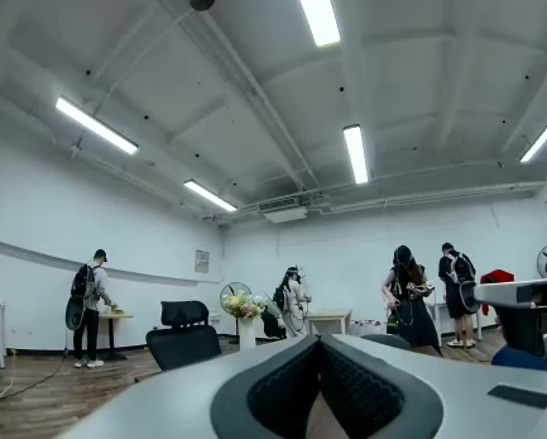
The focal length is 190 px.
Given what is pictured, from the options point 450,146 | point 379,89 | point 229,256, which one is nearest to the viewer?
point 379,89

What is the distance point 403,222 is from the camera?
3186mm

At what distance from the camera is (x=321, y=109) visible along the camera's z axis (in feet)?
8.197

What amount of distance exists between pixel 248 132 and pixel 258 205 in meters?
1.565

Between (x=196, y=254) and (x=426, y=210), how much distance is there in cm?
505.4

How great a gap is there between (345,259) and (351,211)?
1053 millimetres

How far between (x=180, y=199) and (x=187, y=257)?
4.121 feet

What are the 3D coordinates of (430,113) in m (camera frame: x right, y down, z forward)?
(2.345, -1.784, 2.218)

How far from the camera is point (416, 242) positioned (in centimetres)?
291.6

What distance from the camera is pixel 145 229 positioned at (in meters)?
3.416

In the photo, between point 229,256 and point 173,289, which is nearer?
point 173,289

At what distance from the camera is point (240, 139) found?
298.7 centimetres

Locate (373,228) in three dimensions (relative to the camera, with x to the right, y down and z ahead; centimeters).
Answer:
(196.9, 14.8, 345.3)

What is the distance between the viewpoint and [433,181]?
295.2cm

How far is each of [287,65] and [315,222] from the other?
299.4 cm

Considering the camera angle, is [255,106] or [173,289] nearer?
[255,106]

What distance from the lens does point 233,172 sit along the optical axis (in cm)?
373.1

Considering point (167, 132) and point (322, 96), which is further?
point (167, 132)

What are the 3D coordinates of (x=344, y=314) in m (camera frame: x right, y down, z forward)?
(1.071, 1.487, 2.613)

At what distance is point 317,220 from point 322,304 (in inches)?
70.71

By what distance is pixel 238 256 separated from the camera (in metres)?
4.787

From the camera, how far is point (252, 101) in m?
2.351

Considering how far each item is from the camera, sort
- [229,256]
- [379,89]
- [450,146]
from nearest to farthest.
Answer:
1. [379,89]
2. [450,146]
3. [229,256]
